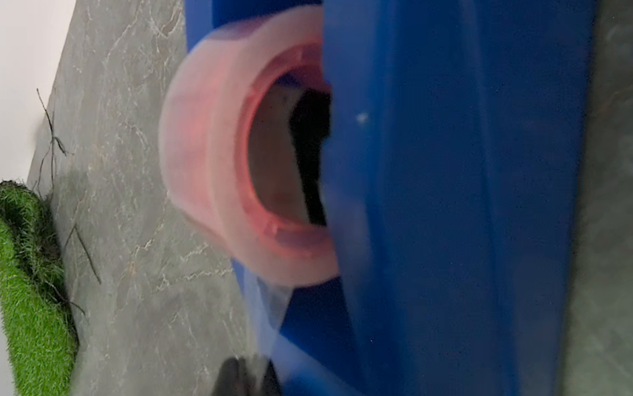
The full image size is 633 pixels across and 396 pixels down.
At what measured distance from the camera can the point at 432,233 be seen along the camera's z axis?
0.242 feet

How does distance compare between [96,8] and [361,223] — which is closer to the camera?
[361,223]

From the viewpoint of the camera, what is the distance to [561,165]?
0.318 ft

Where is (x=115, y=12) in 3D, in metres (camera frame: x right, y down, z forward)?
(-0.134, -0.115, 0.266)

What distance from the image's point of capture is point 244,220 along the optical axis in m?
0.07

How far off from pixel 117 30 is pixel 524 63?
0.863 feet

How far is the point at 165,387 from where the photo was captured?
0.30 m

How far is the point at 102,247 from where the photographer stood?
0.36 metres

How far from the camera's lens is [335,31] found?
63mm

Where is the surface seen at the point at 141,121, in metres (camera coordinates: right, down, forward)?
(-0.112, -0.045, 0.264)

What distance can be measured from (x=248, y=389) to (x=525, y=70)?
0.07m

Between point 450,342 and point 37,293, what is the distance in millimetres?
514

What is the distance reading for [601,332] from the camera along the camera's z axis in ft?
0.37

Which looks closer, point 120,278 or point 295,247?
point 295,247

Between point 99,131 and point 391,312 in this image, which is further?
point 99,131

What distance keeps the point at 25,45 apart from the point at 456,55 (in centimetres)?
44.3

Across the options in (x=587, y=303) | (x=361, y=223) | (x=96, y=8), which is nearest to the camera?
(x=361, y=223)

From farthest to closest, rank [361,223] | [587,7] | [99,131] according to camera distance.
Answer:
[99,131]
[587,7]
[361,223]

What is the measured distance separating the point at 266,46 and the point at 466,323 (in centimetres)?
5.6

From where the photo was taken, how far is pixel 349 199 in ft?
0.22

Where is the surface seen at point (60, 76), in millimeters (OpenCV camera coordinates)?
(-242, -106, 375)

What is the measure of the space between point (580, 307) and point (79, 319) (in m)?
0.47

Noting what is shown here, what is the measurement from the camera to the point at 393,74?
0.199 feet
